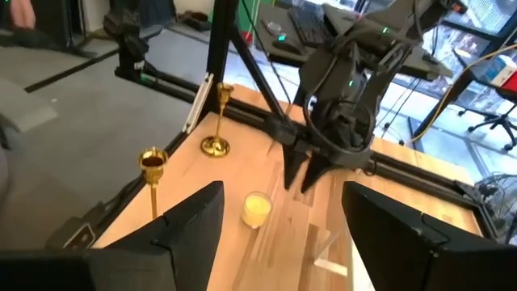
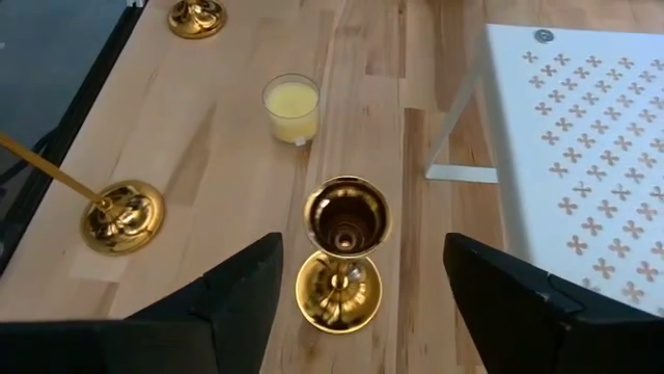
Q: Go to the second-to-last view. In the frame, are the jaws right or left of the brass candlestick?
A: right
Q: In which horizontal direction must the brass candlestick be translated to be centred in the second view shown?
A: right
